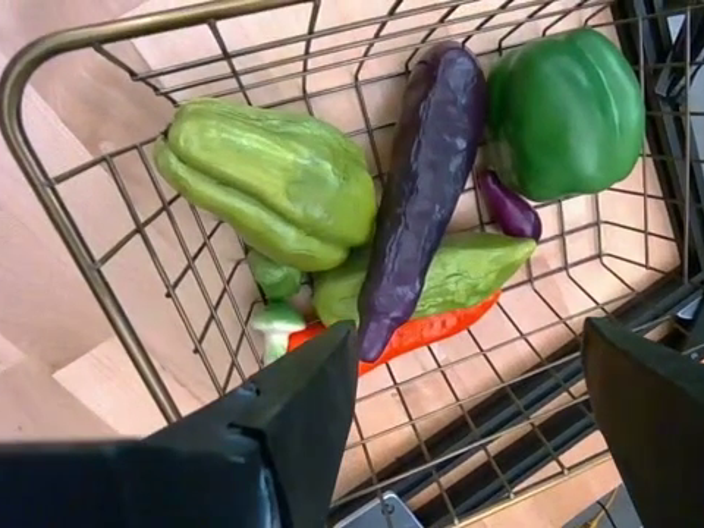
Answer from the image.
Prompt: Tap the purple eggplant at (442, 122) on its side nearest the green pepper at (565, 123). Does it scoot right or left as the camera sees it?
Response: left

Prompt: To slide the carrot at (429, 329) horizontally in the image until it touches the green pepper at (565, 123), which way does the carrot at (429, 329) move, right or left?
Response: right

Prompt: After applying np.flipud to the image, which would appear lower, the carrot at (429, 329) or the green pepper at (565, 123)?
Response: the green pepper

